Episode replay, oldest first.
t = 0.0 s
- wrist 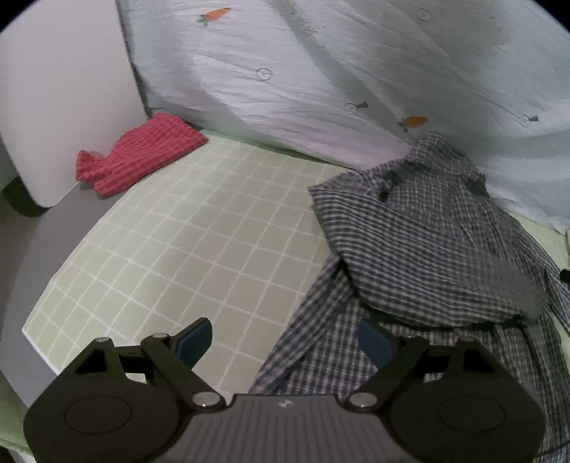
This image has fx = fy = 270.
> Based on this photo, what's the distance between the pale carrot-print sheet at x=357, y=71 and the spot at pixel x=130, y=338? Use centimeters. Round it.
57
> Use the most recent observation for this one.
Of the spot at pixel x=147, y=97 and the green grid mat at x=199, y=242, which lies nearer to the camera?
green grid mat at x=199, y=242
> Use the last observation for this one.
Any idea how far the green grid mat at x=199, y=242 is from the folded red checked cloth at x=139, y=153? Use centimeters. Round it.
29
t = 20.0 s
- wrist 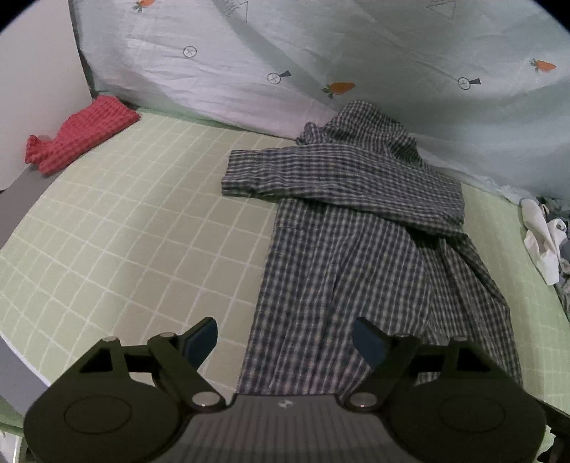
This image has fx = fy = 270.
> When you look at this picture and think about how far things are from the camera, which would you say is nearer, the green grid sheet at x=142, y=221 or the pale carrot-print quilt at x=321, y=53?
green grid sheet
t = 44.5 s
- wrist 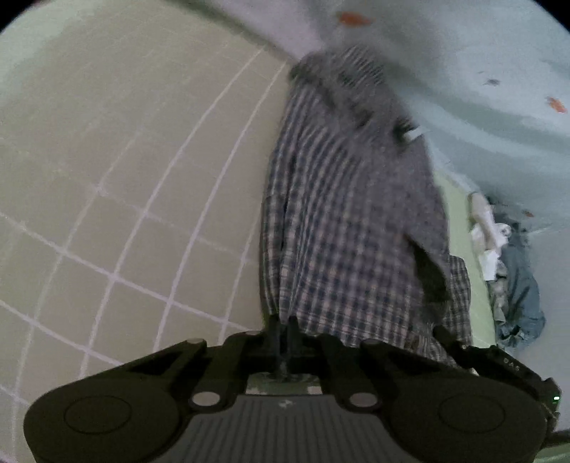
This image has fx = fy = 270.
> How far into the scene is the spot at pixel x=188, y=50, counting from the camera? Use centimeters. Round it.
21
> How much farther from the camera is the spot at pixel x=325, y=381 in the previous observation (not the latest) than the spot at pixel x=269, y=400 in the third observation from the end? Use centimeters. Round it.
16
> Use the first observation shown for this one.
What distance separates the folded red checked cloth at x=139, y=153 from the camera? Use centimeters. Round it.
46
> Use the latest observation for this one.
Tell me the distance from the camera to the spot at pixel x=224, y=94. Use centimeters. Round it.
22
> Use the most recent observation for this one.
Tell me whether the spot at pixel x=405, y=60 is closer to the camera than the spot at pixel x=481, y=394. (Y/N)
N
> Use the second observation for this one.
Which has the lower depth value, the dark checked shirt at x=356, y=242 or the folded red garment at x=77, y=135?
dark checked shirt
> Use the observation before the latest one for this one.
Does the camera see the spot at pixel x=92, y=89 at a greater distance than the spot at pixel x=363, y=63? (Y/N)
Y
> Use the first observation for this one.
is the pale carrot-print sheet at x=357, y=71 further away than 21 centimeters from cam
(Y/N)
Y
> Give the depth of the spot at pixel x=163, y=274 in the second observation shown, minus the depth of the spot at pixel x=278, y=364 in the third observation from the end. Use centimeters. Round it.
5
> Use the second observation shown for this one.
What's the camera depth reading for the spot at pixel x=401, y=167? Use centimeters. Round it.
41
